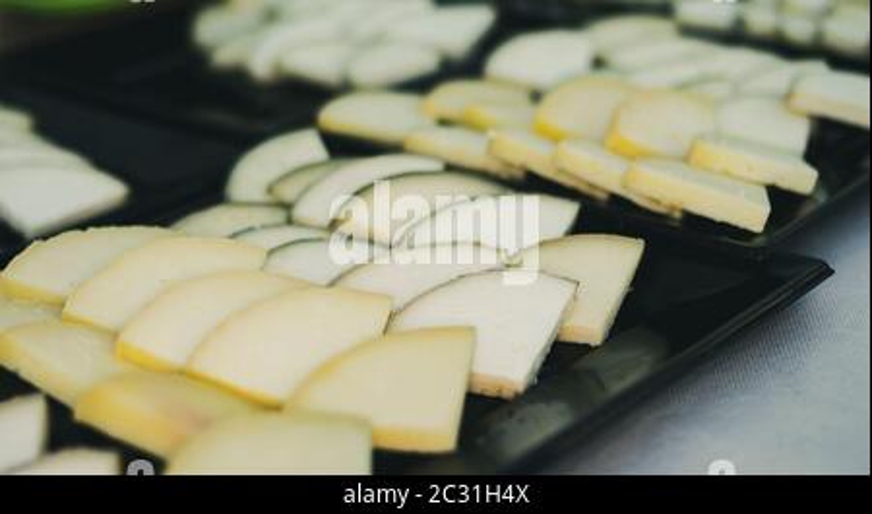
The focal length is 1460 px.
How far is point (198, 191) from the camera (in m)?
0.58
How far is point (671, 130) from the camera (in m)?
0.59
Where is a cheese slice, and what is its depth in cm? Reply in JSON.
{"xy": [287, 340], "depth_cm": 44.2}
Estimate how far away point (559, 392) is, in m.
0.44
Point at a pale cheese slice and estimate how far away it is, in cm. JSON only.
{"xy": [702, 192], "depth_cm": 53.5}
